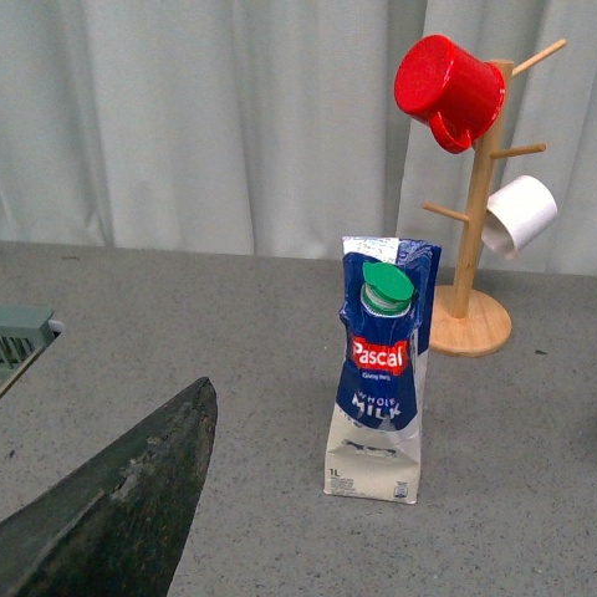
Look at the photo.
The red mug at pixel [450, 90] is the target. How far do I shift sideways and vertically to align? 5.1 centimetres right, 2.0 centimetres up
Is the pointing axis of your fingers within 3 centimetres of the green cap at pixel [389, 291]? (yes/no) no
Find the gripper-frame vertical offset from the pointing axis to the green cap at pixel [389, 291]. 7.2 centimetres down
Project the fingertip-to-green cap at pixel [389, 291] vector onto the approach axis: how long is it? 18.0 centimetres
